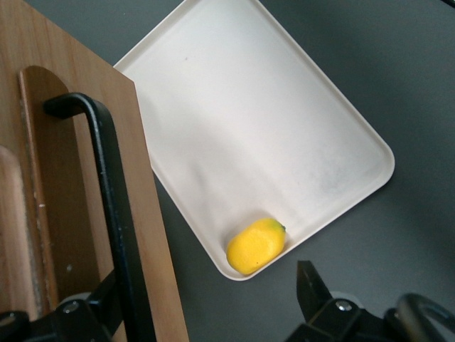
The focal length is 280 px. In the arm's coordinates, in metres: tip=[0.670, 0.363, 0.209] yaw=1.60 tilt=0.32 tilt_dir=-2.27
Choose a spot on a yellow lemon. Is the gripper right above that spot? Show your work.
Yellow lemon: pixel (259, 242)
Where the gripper would land: (260, 226)
Offset right in the picture ≈ -0.001 m
Offset up in the picture ≈ -0.019 m
Picture right, in the arm's axes = (cos(yaw), sin(yaw)) = (cos(1.60), sin(1.60)) = (-0.029, 1.000)
Picture up, in the arm's axes = (-sin(yaw), cos(yaw)) = (-1.000, -0.029)
Move = offset right × picture right + offset up × picture up = -0.001 × (-0.029, 1.000) + (-0.019) × (-1.000, -0.029) = (0.019, 0.000) m
Target = tip + move = (0.670, 0.363) + (0.019, 0.000) = (0.689, 0.363) m
Length of the move = √(0.019² + 0.000²) = 0.019 m
Lined up (within 0.02 m)? 0.019 < 0.02, so yes
